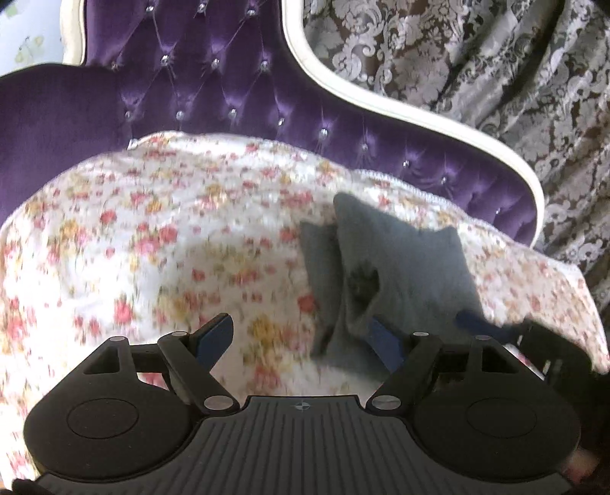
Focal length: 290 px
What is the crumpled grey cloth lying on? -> A floral-patterned bed cover
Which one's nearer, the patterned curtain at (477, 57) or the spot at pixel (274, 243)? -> The patterned curtain at (477, 57) and the spot at pixel (274, 243) differ in depth, and the closer of them is the spot at pixel (274, 243).
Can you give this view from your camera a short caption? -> Robot gripper facing a bedroom scene
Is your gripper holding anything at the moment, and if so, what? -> No, nothing appears held
